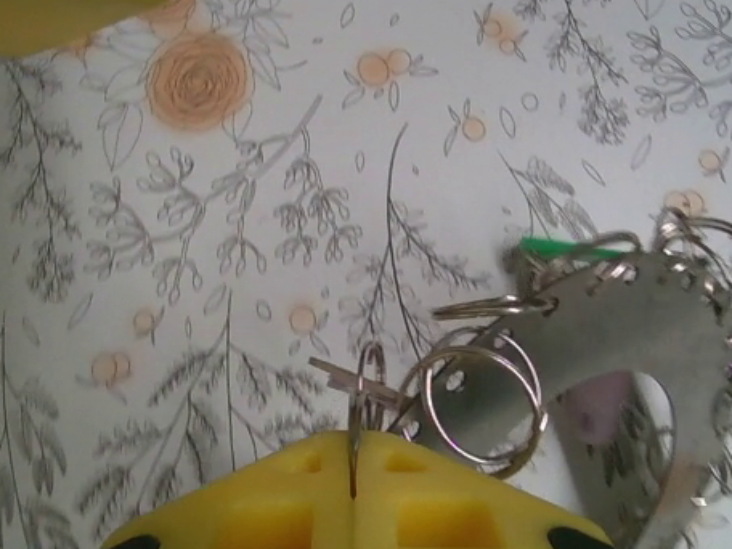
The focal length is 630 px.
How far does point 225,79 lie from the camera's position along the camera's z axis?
0.226 meters

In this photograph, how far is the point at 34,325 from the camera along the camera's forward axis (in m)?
0.214

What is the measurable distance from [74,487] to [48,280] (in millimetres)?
71

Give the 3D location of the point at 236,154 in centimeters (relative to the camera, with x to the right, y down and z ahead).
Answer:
(-4.7, -4.3, 22.2)

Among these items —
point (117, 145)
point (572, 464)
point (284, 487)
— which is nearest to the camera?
point (284, 487)

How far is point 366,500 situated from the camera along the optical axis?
7.2 centimetres

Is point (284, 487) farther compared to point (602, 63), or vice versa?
point (602, 63)

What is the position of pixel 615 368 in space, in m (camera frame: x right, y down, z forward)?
(0.060, 0.022, 0.154)

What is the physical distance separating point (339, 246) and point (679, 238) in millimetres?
112

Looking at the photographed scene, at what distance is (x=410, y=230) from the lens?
0.708ft

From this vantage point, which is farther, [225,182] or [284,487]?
[225,182]

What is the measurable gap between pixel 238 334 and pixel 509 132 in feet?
0.387

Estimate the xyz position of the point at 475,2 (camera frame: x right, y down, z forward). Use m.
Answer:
(0.041, -0.102, 0.228)

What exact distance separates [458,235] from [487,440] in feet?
0.287

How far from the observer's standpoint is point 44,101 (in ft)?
0.743

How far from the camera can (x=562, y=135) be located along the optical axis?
0.220 m

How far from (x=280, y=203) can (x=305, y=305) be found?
0.037 meters

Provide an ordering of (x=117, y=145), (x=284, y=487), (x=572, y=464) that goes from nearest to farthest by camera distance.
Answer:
(x=284, y=487), (x=572, y=464), (x=117, y=145)

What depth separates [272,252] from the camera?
0.708 ft

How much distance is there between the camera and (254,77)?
0.226 metres

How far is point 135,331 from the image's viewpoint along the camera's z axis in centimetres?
21.3

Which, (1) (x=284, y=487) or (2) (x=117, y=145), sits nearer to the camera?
(1) (x=284, y=487)

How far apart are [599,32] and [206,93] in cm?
14.6
